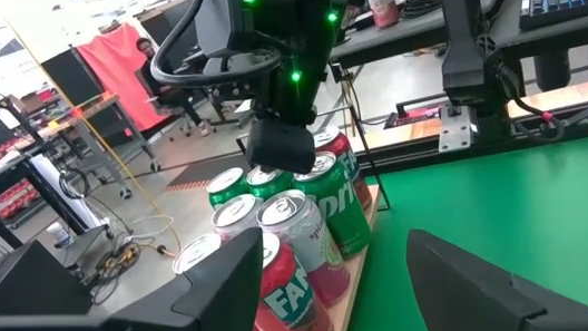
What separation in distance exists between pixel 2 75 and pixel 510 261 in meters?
5.90

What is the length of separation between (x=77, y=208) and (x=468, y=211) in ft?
11.27

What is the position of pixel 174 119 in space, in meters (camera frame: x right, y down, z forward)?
(-1.865, -0.708, 5.705)

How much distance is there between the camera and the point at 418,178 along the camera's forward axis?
1.943ft

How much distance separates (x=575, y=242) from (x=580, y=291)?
65 mm

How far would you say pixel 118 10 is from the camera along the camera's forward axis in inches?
203.00

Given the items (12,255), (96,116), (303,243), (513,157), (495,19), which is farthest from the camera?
(96,116)

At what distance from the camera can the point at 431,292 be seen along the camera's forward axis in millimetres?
88

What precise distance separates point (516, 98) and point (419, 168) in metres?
0.18

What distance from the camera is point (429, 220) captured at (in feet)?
1.64

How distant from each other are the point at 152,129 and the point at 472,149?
5.39 metres

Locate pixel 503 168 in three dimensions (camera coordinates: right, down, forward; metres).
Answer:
(0.308, 0.005, 0.519)

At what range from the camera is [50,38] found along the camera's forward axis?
4.80 metres

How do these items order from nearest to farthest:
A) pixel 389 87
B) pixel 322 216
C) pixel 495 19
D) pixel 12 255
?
1. pixel 322 216
2. pixel 495 19
3. pixel 12 255
4. pixel 389 87

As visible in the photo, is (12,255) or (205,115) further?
(205,115)

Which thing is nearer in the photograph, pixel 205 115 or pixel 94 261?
pixel 94 261

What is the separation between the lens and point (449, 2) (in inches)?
19.15

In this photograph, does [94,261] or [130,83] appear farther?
[130,83]

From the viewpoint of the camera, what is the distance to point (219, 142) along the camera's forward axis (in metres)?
4.17

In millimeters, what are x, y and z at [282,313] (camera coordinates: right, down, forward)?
(-10, 126, 301)

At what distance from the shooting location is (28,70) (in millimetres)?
4767

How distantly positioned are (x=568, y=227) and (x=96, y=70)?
5573mm

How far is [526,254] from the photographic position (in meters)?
0.39
